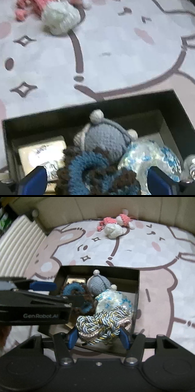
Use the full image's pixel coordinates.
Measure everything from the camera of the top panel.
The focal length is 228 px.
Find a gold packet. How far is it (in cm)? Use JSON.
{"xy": [41, 150], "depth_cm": 23.7}
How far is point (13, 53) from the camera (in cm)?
32.8
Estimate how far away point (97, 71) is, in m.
0.339
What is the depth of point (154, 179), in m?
0.128
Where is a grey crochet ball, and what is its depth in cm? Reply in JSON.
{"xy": [105, 138], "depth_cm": 23.0}
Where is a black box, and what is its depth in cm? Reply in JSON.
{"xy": [37, 123], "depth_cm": 23.2}
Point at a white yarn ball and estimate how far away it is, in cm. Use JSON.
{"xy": [61, 18], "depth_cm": 33.4}
